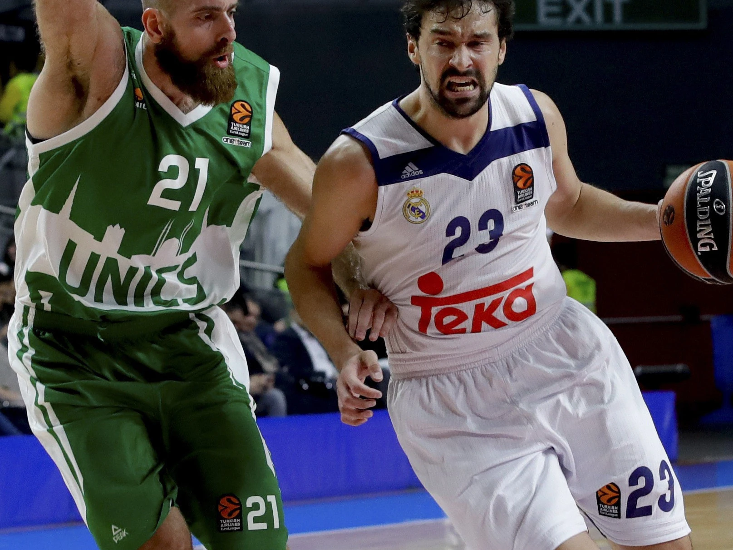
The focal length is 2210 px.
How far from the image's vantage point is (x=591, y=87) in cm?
2900

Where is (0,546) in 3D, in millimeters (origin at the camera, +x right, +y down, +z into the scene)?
(-2019, 1496, 12217)

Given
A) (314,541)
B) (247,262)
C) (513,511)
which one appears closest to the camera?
(513,511)

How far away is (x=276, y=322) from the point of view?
20.2 m

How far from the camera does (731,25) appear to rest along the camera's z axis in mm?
29332

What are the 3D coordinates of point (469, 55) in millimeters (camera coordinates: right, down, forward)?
(275, -586, 5918)

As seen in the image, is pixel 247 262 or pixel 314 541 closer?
pixel 314 541

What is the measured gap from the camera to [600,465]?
5.95m

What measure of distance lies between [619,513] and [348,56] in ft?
72.4

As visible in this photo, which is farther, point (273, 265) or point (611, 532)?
point (273, 265)

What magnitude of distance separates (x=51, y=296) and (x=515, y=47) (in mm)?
22712

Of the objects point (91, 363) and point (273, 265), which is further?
point (273, 265)

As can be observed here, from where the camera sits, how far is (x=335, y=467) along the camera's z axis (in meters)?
15.6

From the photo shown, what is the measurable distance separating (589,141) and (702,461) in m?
10.1

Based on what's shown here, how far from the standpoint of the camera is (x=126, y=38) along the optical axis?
6210 mm

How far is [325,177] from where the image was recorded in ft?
19.7

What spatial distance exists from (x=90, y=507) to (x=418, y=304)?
110 centimetres

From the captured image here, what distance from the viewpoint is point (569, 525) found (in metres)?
5.59

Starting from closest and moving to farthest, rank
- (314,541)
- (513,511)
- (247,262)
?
(513,511) → (314,541) → (247,262)

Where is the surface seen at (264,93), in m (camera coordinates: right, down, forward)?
(-0.31, -0.54, 6.64)

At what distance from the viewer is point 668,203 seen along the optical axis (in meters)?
6.19

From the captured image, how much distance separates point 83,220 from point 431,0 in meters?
1.12

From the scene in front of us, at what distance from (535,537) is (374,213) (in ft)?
3.46
